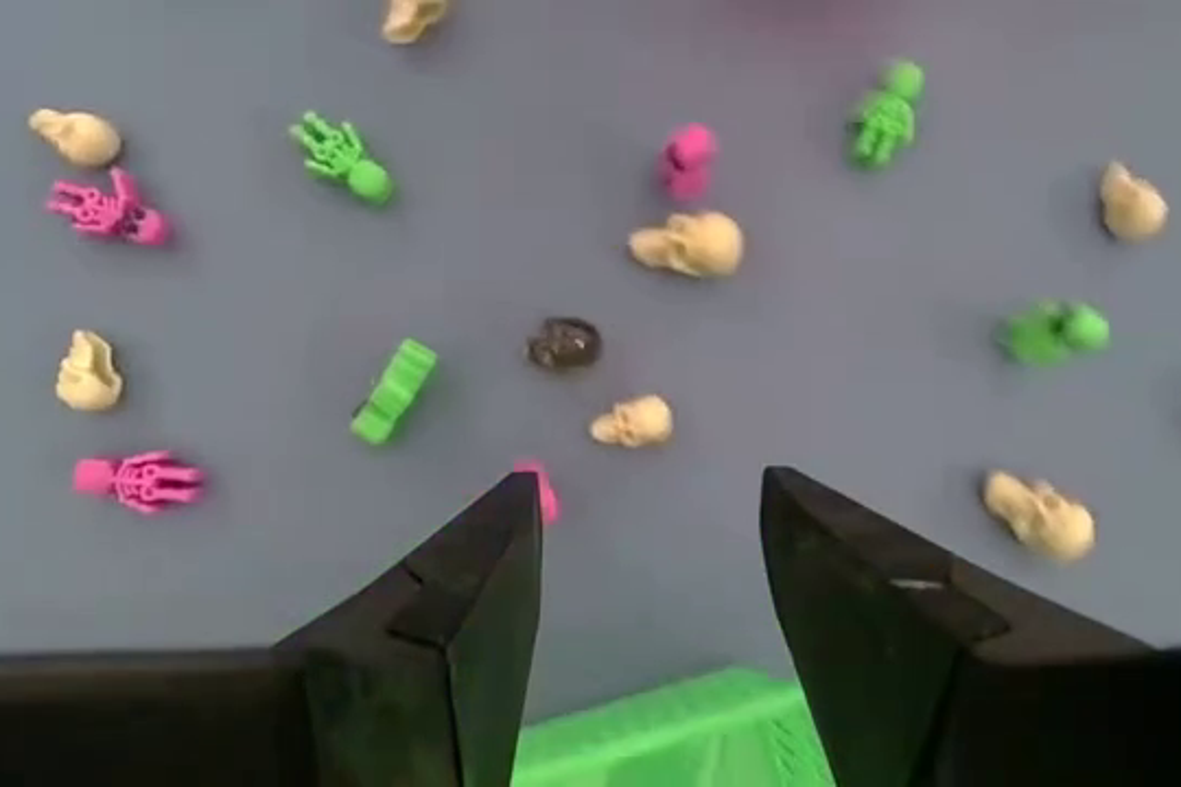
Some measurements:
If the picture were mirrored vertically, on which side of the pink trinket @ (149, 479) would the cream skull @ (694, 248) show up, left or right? Right.
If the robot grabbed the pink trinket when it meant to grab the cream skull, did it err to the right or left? Left.
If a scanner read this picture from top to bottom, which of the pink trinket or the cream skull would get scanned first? The cream skull.
